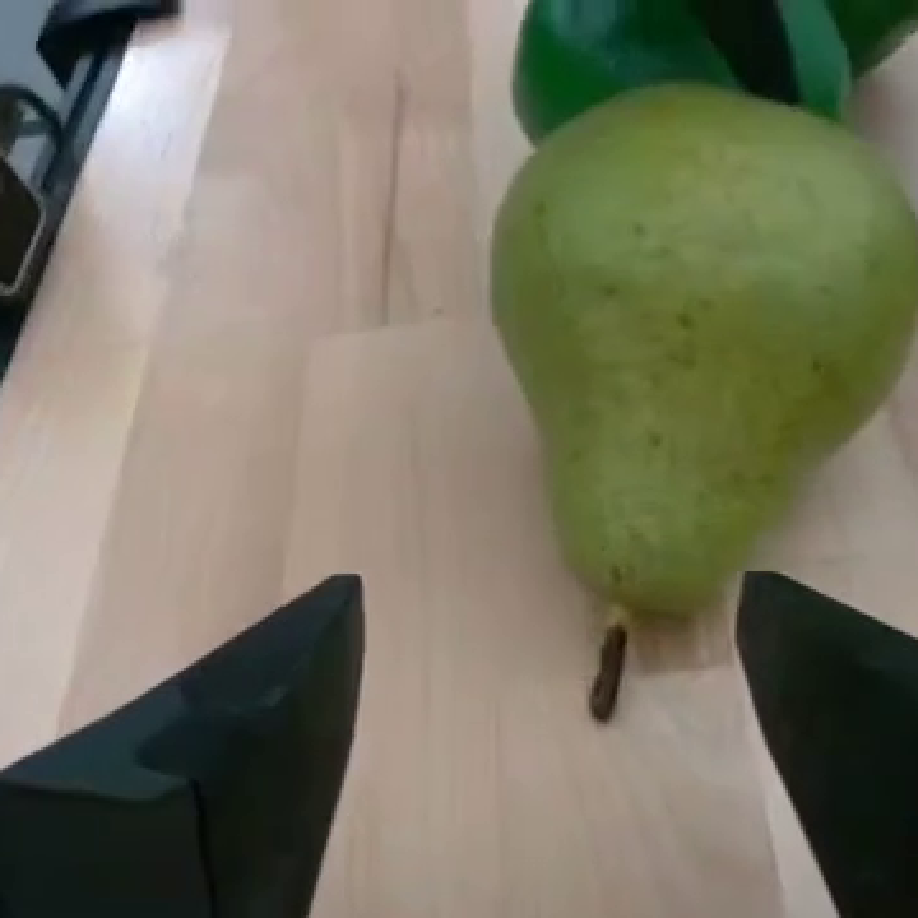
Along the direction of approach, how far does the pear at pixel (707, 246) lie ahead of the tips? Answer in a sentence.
In the pointing direction, the distance still to close between the jaws and the pear at pixel (707, 246) is 0.038 metres.
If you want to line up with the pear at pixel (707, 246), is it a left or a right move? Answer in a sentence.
In this image, the pear at pixel (707, 246) sits on the gripper's right.
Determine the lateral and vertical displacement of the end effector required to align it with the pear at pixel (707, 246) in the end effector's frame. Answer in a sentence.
To line the gripper up with the pear at pixel (707, 246) in its own frame, it should move 0.027 metres right and 0.042 metres up.
